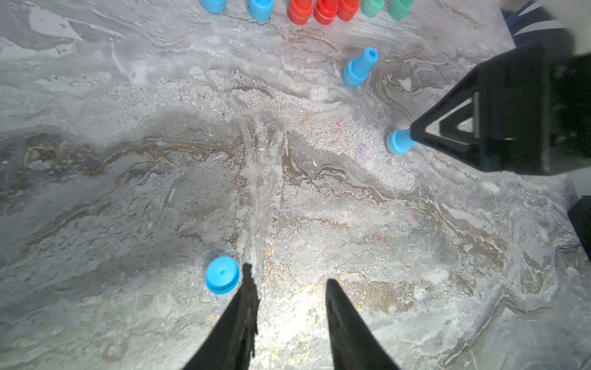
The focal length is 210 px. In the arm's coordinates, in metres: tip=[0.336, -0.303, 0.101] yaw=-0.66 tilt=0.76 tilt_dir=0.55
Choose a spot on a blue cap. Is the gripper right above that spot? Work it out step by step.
Blue cap: at (222, 274)
Spot straight below the gripper: (258, 261)
Error right in the picture ≈ -0.029 m
Error up in the picture ≈ -0.007 m
Picture right, in the arm's axes = (cos(yaw), sin(yaw)) = (cos(-0.66), sin(-0.66)) = (0.790, -0.613)
Picture up, in the arm's axes = (-sin(yaw), cos(yaw)) = (0.613, 0.790)
Move = error right * picture right + error up * picture up = -0.029 * (0.790, -0.613) + (-0.007) * (0.613, 0.790) = (-0.027, 0.012) m
New position = tip + move = (0.336, -0.303) + (-0.027, 0.012) = (0.309, -0.291) m
Length of the move = sqrt((-0.027)^2 + 0.012^2) = 0.030 m
Lined up (within 0.02 m)? 0.030 >= 0.02, so no
